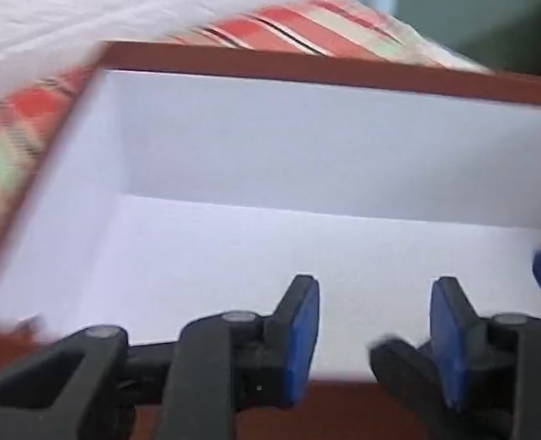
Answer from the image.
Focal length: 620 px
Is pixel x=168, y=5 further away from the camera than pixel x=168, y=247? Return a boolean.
True

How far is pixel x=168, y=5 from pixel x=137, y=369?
About 52.1 cm

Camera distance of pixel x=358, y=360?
About 30.0 cm

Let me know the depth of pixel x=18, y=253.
About 22.7 cm

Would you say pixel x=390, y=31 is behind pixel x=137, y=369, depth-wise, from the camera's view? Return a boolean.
True

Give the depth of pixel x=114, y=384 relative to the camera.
About 8.9 cm

